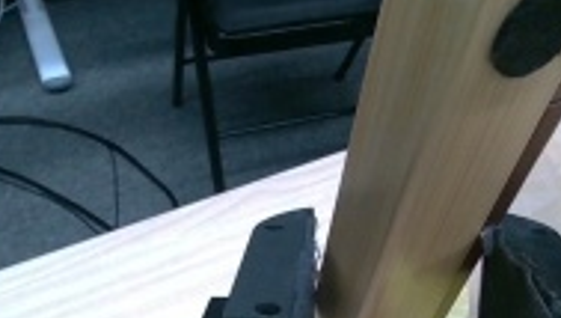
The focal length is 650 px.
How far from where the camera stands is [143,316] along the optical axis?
384mm

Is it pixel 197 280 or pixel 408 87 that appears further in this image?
pixel 197 280

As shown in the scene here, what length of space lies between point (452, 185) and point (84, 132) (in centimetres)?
154.6

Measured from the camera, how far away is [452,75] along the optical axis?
66 millimetres

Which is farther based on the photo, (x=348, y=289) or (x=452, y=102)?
(x=348, y=289)

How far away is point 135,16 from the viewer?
1993 millimetres

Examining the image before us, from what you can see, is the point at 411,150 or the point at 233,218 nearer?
the point at 411,150

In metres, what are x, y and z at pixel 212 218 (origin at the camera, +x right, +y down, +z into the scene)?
(-0.046, 0.042, 0.449)

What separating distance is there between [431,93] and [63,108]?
1.65 metres

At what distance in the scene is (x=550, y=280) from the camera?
0.255 ft

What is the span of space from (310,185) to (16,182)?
1101 mm

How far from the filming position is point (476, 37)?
0.06 metres

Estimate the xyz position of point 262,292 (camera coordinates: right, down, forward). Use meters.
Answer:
(-0.002, 0.017, 0.081)

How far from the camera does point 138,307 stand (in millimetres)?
390

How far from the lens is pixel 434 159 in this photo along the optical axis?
0.07m

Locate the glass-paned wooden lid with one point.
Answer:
[431, 176]

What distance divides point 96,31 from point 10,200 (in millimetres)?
696

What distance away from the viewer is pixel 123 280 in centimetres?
40.6
